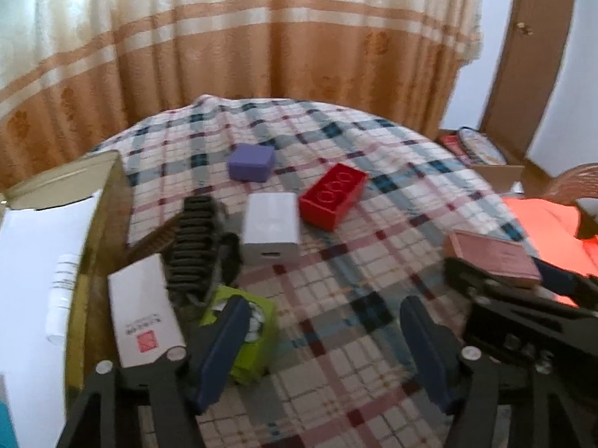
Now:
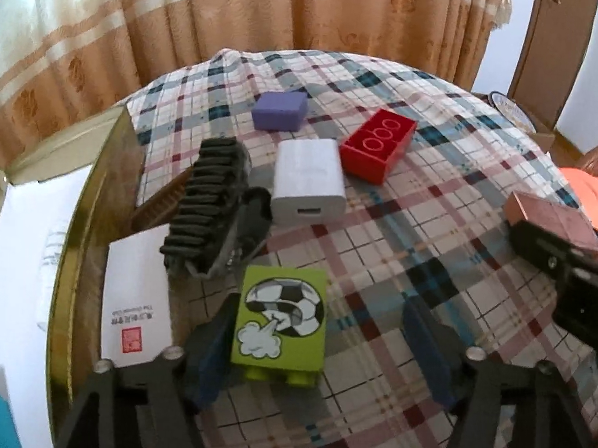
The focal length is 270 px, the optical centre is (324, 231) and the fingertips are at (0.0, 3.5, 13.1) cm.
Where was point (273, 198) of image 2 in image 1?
[241, 244]
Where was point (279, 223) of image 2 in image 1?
[247, 264]
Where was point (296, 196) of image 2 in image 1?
[259, 243]
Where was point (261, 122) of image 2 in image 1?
[234, 173]
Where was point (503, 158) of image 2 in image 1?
[449, 200]
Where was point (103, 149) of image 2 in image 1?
[103, 193]
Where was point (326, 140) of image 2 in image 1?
[287, 193]
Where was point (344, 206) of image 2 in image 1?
[298, 250]
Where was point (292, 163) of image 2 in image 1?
[257, 214]
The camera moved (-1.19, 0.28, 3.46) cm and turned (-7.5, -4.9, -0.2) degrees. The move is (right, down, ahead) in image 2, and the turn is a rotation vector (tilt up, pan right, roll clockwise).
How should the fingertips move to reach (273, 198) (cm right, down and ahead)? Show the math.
In image 1: (241, 244)
Lens distortion: too large to triangulate
Estimated depth ≈ 13.3 cm
Right of the camera = (x - centre x) · depth / focal length = (273 - 324) · 13.3 / 270 = -2.5 cm
Down from the camera = (y - centre y) · depth / focal length = (198 - 231) · 13.3 / 270 = -1.6 cm
From the fingertips = (right, down, depth) - fingertips = (-2.5, -1.6, 13.3) - (0.0, 3.5, 13.1) = (-2.5, -5.1, 0.2) cm
Would the fingertips close on that exact spot? no
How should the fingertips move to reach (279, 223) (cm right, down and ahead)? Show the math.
In image 1: (247, 264)
Lens distortion: small
Without the rotation = (247, 264) rotated by (7.5, 4.9, 0.2) degrees = (272, 228)
Shift in x = 272 - 279 = -7 px, too small to triangulate
Estimated depth ≈ 14.8 cm
Right of the camera = (x - centre x) · depth / focal length = (279 - 324) · 14.8 / 270 = -2.5 cm
Down from the camera = (y - centre y) · depth / focal length = (223 - 231) · 14.8 / 270 = -0.4 cm
From the fingertips = (right, down, depth) - fingertips = (-2.5, -0.4, 14.8) - (0.0, 3.5, 13.1) = (-2.5, -3.9, 1.7) cm
Would the fingertips close on that exact spot? no
